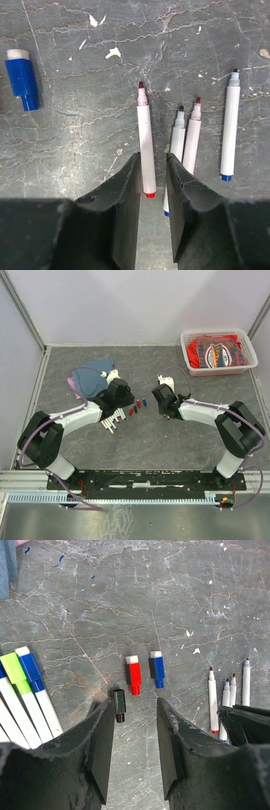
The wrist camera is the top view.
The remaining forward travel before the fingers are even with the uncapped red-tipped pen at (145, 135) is 21 millimeters.
